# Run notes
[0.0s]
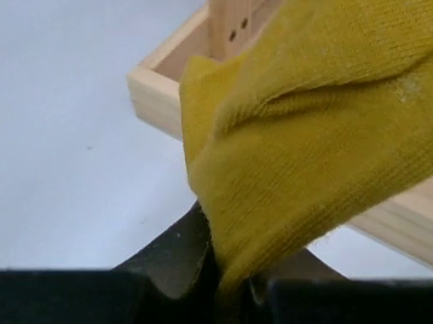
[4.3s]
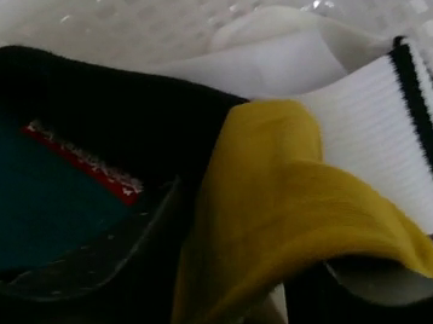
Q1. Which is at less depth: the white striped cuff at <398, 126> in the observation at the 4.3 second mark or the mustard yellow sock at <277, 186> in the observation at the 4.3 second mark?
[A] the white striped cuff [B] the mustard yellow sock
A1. B

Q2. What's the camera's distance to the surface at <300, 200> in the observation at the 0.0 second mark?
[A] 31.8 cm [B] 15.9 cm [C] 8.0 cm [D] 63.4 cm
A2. C

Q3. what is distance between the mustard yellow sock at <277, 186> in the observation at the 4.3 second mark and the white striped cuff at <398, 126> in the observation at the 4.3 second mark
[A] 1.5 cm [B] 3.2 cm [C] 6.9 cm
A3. C

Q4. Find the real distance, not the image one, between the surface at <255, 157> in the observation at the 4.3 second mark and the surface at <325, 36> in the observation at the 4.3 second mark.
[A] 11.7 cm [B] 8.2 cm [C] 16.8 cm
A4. B

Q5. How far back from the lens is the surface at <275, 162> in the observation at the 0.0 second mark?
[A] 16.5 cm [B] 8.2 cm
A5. B

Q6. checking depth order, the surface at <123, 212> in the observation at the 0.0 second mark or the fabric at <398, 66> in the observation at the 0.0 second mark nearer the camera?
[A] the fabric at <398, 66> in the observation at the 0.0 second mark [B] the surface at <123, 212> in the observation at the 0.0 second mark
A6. A

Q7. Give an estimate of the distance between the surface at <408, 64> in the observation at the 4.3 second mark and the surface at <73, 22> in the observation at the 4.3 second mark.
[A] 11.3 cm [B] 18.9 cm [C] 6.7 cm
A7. A

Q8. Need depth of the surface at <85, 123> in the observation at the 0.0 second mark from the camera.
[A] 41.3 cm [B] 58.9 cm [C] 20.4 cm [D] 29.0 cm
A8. A

